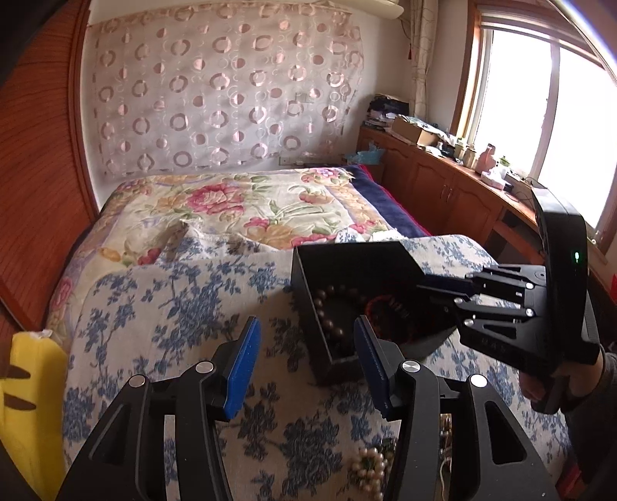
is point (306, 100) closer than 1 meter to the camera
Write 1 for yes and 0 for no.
0
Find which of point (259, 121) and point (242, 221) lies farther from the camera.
Point (259, 121) is deeper.
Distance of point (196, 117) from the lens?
Approximately 1.4 meters.
